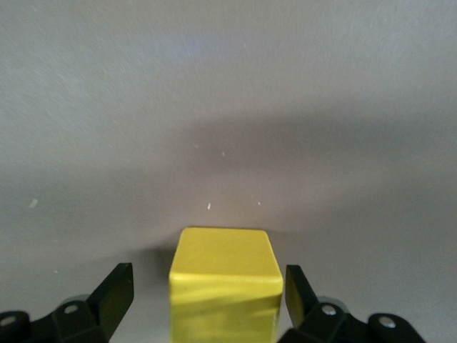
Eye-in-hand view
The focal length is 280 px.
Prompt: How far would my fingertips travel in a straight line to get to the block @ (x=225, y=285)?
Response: It measures 4.6 centimetres.

